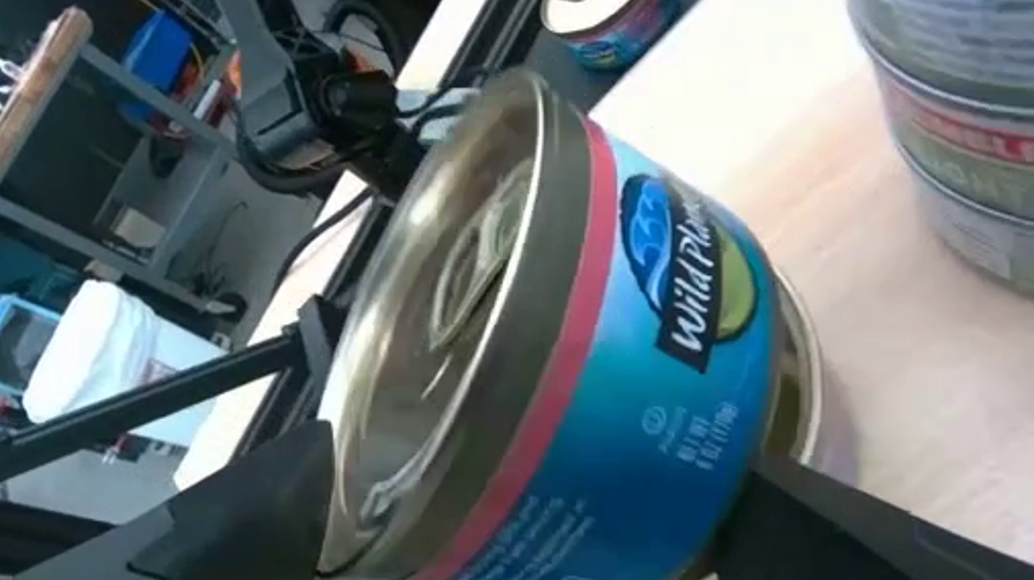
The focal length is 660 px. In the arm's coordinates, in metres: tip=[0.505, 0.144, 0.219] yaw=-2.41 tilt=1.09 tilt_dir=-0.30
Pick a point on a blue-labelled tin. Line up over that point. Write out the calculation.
Blue-labelled tin: at (567, 344)
Going straight down, the gripper lands at: (720, 521)
Offset right in the image ~ 0.028 m, after correcting for the viewing angle (in raw pixels, the point is left of the landing spot)
Offset up in the image ~ -0.001 m
Image right, in the arm's axes = (cos(yaw), sin(yaw)) = (cos(-2.41), sin(-2.41)) = (-0.744, -0.668)
Image up, in the arm's axes = (-sin(yaw), cos(yaw)) = (0.668, -0.744)
Move = offset right * image right + offset up * image up = 0.028 * (-0.744, -0.668) + (-0.001) * (0.668, -0.744) = (-0.021, -0.018) m
Goal = tip + move = (0.505, 0.144) + (-0.021, -0.018) = (0.484, 0.126) m
Length of the move = sqrt((-0.021)**2 + (-0.018)**2) = 0.028 m
Lined up already (within 0.02 m)? 0.028 >= 0.02, so no
